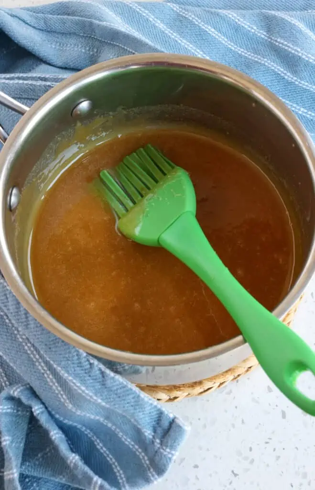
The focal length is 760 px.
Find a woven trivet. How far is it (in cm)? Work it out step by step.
Position in the image: (210, 382)
Opposite edges: (158, 401), (300, 299)
Size in pixels = √((300 - 158)² + (401 - 299)²) = 175 px
Actual size ≈ 10.5 cm
Depth = focal length · actual size / size in pixels = 760 · 10.5 / 175 = 45.6 cm
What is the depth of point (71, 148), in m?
0.518
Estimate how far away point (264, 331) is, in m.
0.387
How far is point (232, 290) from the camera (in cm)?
41.2
